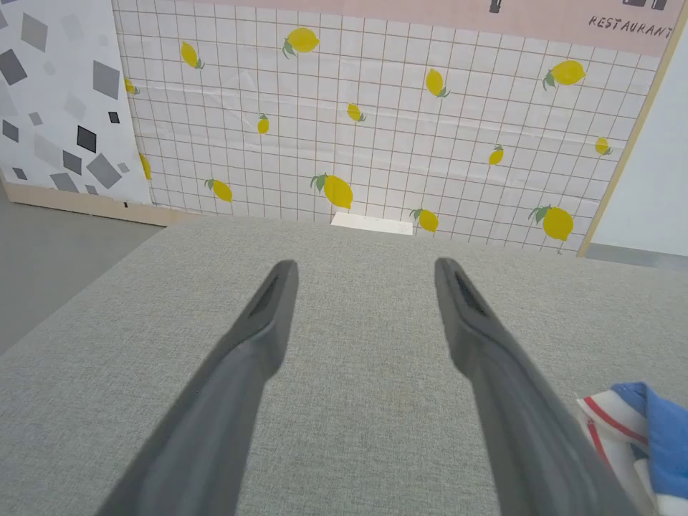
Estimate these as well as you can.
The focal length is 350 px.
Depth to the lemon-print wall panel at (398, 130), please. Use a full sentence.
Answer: The z-distance from the camera to the lemon-print wall panel at (398, 130) is 33.3 inches.
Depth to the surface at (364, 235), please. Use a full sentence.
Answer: The z-distance from the camera to the surface at (364, 235) is 17.4 inches.
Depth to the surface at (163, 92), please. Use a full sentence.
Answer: The z-distance from the camera to the surface at (163, 92) is 34.9 inches.
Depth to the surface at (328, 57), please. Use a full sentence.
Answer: The z-distance from the camera to the surface at (328, 57) is 30.9 inches.
